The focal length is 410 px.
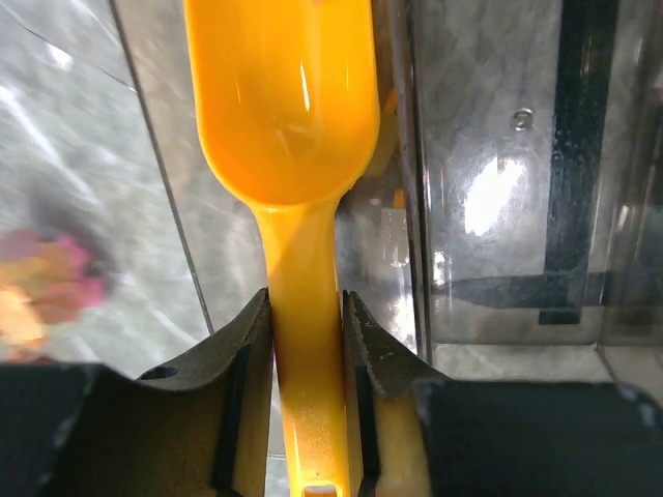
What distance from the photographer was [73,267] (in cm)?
21.8

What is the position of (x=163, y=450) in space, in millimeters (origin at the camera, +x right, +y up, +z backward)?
(-20, -24, -48)

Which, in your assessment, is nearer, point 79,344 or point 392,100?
point 392,100

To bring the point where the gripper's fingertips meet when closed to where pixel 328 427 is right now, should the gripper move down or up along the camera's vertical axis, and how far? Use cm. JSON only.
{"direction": "down", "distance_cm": 3.9}

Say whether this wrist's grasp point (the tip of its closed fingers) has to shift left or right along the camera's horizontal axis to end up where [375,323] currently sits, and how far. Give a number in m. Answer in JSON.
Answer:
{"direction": "right", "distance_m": 0.018}

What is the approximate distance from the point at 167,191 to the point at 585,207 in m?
0.192

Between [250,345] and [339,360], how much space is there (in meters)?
0.046

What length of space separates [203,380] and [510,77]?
0.149 m

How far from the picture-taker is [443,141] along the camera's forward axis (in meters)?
0.166

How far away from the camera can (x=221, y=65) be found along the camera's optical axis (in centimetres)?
13.0

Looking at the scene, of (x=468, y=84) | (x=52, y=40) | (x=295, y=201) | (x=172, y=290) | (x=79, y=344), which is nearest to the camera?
(x=295, y=201)

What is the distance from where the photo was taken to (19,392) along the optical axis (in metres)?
0.033

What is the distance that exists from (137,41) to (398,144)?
4.77 inches

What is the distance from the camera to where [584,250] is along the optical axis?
17.4cm

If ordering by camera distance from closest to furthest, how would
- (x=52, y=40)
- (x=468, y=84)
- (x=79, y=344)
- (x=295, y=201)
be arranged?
(x=295, y=201)
(x=468, y=84)
(x=52, y=40)
(x=79, y=344)

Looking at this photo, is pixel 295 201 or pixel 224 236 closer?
pixel 295 201

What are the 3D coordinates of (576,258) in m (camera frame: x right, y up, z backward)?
(0.108, -0.003, -0.176)

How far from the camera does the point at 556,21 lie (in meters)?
0.140

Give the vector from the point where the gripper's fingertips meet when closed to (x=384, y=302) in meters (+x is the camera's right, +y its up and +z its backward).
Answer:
(0.034, -0.009, -0.058)

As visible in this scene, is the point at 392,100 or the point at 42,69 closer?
the point at 392,100

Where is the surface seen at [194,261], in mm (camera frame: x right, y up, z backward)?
(-74, -6, -222)

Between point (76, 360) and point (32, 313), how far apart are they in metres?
0.111

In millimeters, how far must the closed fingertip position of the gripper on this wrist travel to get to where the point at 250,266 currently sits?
76

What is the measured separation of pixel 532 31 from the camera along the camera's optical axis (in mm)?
143

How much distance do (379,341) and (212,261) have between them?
14.4 cm

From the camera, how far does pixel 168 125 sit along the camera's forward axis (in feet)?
0.619

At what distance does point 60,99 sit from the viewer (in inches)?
7.65
